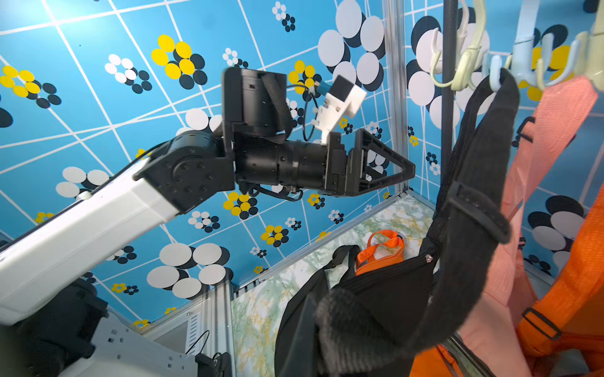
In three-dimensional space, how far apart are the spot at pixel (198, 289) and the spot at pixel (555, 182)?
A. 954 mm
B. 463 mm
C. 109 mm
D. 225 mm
A. 954 mm

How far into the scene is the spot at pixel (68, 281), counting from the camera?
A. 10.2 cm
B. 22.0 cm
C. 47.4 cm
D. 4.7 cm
B. 22.0 cm

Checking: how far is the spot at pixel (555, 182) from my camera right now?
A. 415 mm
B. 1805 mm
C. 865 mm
A. 415 mm

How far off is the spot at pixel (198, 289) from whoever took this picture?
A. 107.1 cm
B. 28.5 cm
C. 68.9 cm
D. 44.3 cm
C. 68.9 cm

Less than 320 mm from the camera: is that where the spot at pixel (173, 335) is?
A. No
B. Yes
A. No

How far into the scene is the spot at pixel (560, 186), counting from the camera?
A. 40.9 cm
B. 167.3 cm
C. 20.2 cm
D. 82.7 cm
A. 40.9 cm

